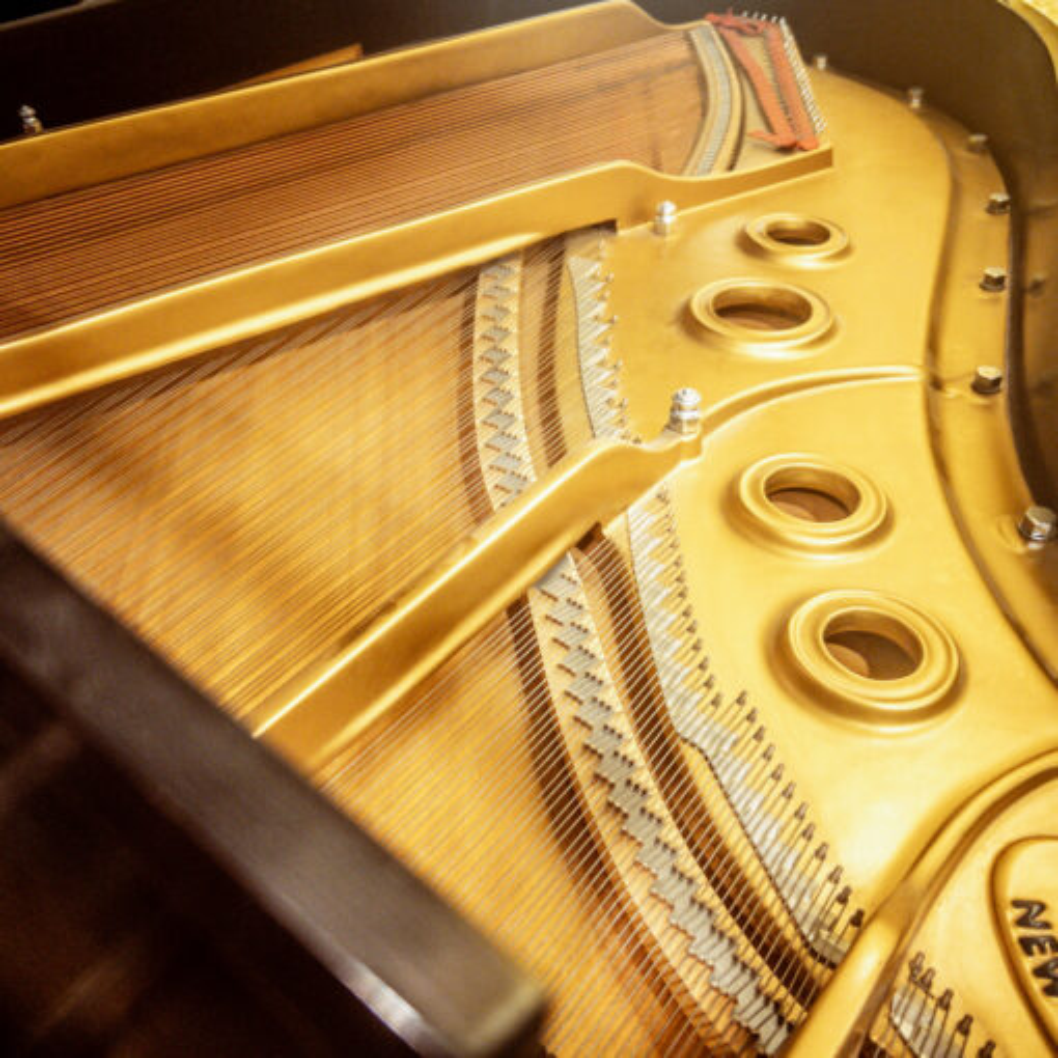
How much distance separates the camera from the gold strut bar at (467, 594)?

120.2 cm

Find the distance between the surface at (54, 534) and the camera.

129.4 cm

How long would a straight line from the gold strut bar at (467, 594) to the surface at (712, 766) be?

23.6 cm

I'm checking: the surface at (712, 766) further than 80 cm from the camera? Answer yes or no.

yes

